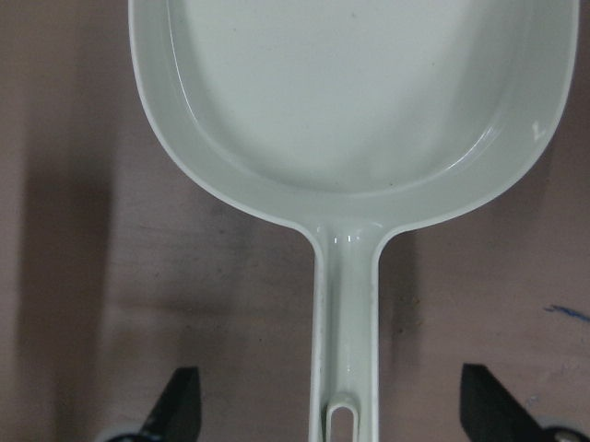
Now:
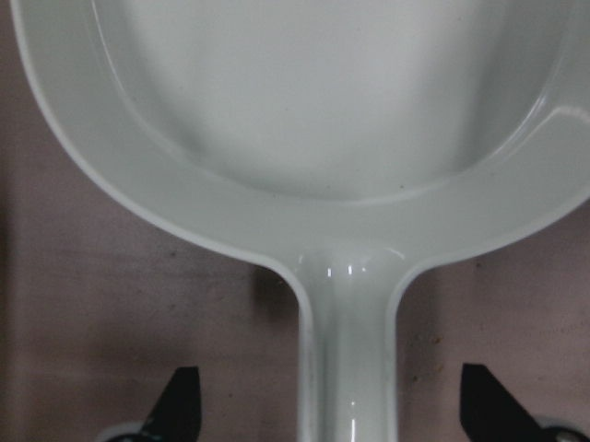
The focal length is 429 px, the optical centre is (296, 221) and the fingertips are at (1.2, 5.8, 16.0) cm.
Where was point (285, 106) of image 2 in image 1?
[306, 124]
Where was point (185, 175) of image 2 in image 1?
[235, 172]
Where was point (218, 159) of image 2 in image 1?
[258, 162]
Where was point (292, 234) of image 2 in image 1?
[311, 213]
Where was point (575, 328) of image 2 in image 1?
[524, 293]
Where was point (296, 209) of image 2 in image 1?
[313, 198]
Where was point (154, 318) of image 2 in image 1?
[206, 279]
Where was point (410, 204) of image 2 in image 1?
[396, 196]
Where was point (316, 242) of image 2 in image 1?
[328, 218]
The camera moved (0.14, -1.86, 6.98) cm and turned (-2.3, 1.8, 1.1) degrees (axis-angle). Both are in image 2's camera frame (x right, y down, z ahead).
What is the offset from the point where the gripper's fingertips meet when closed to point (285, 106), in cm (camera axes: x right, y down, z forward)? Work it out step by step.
Same point in image 1: (306, 124)
Lens distortion: small
Corrected for the turn = (306, 124) rotated by (2.3, -1.8, -1.1) degrees = (291, 106)
Parallax in x = 291 - 285 = 6 px, too small to triangulate
Depth by eye: about 18.6 cm
Right of the camera = (x - centre x) * depth / focal length = (285 - 296) * 18.6 / 429 = -0.5 cm
Down from the camera = (y - centre y) * depth / focal length = (106 - 221) * 18.6 / 429 = -5.0 cm
Offset = (right, down, depth) - fingertips = (-0.5, -5.0, 18.6) - (1.2, 5.8, 16.0) = (-1.7, -10.8, 2.6) cm
Between the fingers? no
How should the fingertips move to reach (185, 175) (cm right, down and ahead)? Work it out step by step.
Same point in image 1: (235, 172)
Lens distortion: small
Corrected for the turn = (235, 172) rotated by (2.3, -1.8, -1.1) degrees = (220, 155)
Parallax in x = 220 - 185 = 35 px
Pixels from centre = 220 - 296 = -76 px
Depth = (focal length * move right - pixels from centre * move ahead) / parallax = (429 * 0.14 - (-76) * 6.98) / 35 = (60.06 - (-530.48)) / 35 = 590.54 / 35 = 16.9 cm
Right of the camera = (x - centre x) * depth / focal length = (185 - 296) * 16.9 / 429 = -4.4 cm
Down from the camera = (y - centre y) * depth / focal length = (175 - 221) * 16.9 / 429 = -1.8 cm
Offset = (right, down, depth) - fingertips = (-4.4, -1.8, 16.9) - (1.2, 5.8, 16.0) = (-5.6, -7.6, 0.9) cm
Between the fingers? no
